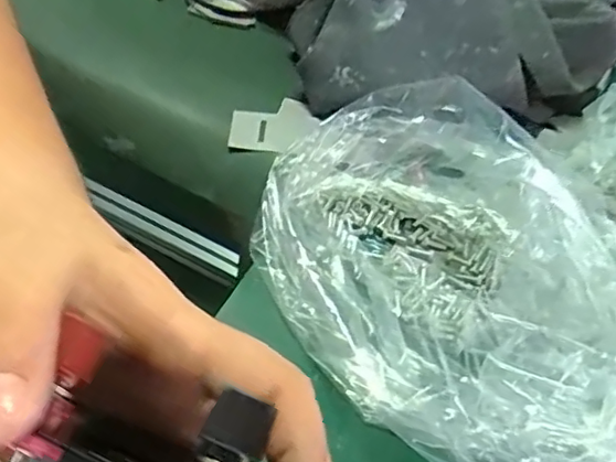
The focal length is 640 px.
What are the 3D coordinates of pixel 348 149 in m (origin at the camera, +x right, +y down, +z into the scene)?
(0.018, -0.039, 0.318)

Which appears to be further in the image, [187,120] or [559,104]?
[559,104]

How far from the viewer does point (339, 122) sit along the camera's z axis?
1.025 ft

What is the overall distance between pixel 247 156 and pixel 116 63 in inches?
4.36

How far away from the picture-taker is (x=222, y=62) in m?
0.38

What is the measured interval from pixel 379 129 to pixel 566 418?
5.89 inches

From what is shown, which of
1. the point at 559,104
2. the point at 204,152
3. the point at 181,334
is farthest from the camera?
the point at 559,104

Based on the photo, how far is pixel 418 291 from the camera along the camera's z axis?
30.2 cm

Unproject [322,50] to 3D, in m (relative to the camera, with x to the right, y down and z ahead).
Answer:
(0.006, -0.094, 0.342)

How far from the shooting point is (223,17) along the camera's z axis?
398mm

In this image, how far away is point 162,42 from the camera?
1.275 feet

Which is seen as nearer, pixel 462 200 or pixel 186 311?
pixel 186 311

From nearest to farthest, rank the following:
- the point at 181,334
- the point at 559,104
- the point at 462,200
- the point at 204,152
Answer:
the point at 181,334 < the point at 462,200 < the point at 204,152 < the point at 559,104

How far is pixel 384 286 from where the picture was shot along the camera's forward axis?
299 millimetres

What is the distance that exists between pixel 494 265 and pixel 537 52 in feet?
0.44

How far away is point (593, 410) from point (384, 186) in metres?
0.14

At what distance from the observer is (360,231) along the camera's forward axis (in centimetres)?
32.1

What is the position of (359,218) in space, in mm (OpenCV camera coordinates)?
(24, -6, 323)

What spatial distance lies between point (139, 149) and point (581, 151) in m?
0.24

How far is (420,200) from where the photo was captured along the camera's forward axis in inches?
12.57

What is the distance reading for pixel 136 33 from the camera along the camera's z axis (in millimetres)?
391

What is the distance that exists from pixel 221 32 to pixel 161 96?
0.06 m

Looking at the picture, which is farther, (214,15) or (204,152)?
(214,15)
